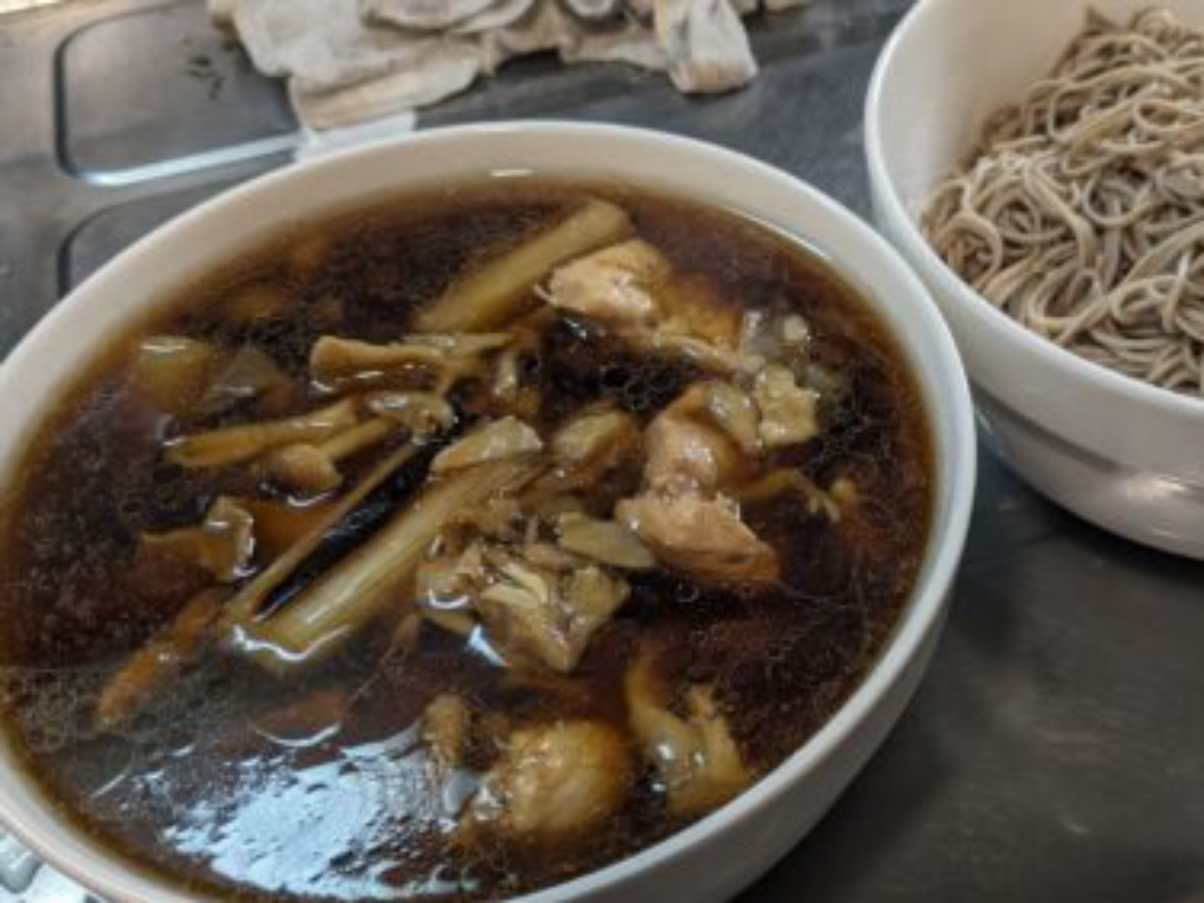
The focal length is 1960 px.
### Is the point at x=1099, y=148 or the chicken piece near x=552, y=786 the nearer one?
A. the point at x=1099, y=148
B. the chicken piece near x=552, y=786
B

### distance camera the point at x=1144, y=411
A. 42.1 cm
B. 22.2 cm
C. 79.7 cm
A

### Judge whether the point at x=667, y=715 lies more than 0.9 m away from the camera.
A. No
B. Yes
A

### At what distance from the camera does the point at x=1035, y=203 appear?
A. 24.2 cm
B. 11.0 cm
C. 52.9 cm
C

